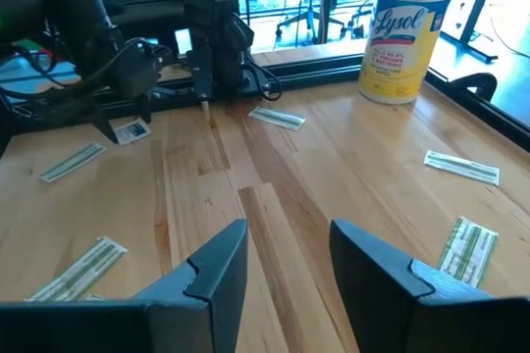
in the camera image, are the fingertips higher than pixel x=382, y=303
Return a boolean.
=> true
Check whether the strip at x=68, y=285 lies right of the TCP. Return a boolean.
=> false
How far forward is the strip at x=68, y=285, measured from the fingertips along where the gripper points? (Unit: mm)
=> 154
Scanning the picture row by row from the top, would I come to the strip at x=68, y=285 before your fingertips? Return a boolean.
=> false
